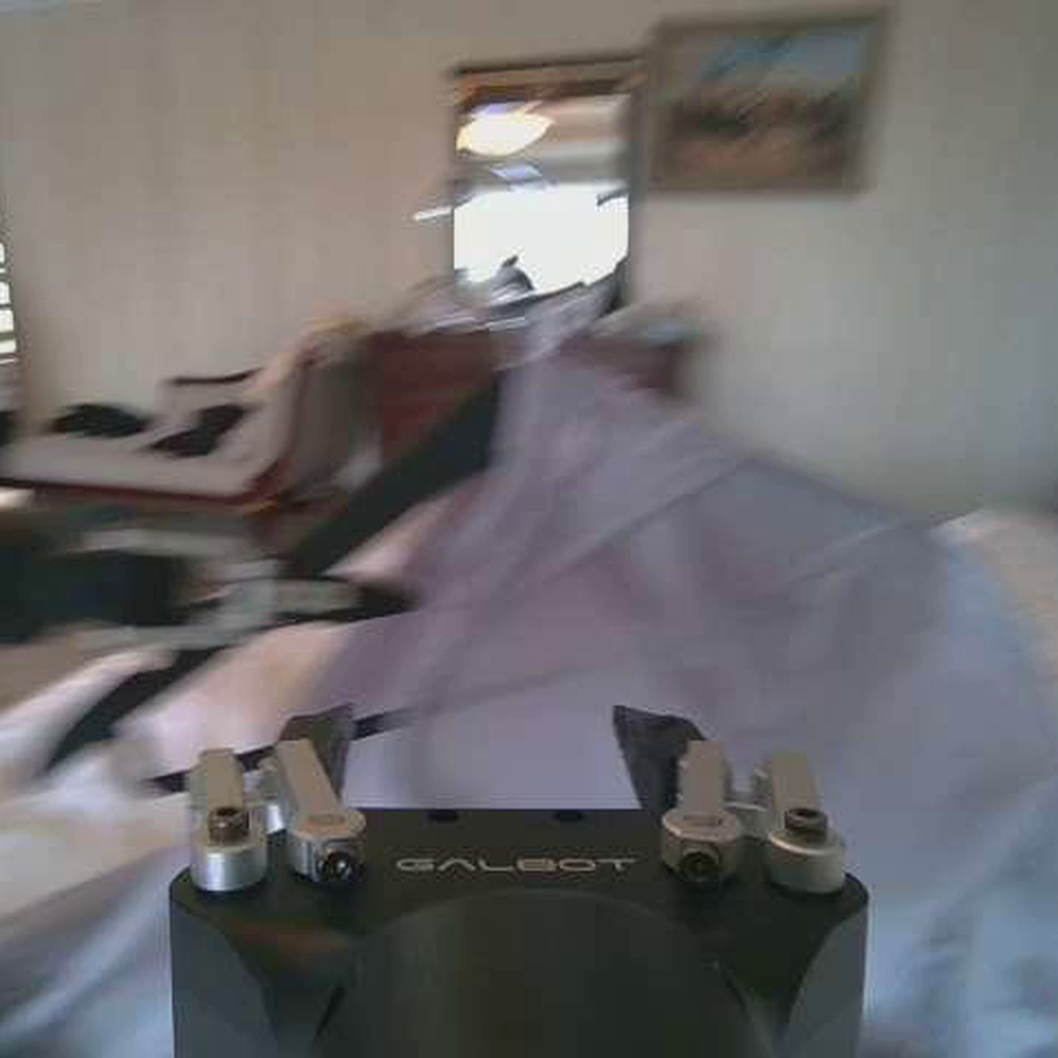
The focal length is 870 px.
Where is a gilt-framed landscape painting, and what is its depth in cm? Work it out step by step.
Location: (754, 100)
Edges: (646, 101), (871, 101)
Size in the image = 871 - 646 = 225 px
Real size ≈ 79.7 cm
Depth = focal length * real size / size in the image = 870 * 79.7 / 225 = 308.2 cm
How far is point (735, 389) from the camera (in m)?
3.475
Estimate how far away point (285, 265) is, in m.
3.894
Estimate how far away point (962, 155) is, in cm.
304.8
